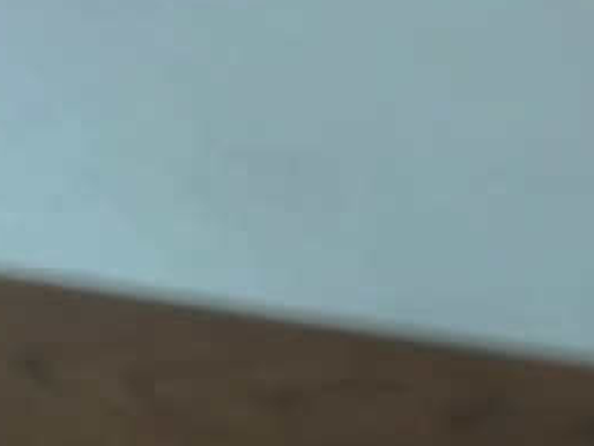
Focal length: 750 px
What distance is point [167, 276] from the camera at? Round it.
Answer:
67 centimetres
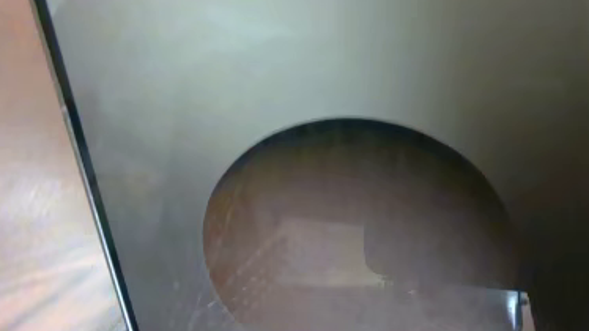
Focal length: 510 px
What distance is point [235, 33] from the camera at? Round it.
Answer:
7 centimetres
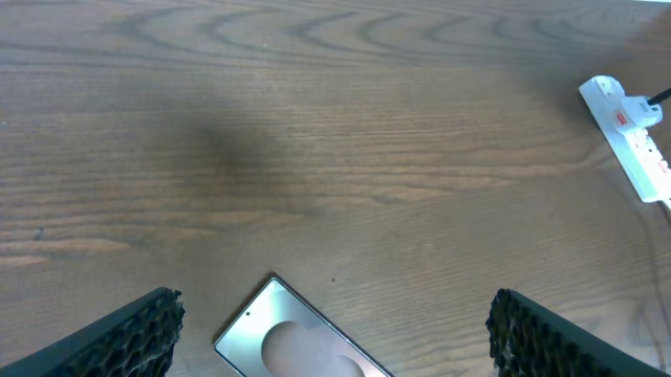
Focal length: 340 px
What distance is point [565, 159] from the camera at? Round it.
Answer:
48 centimetres
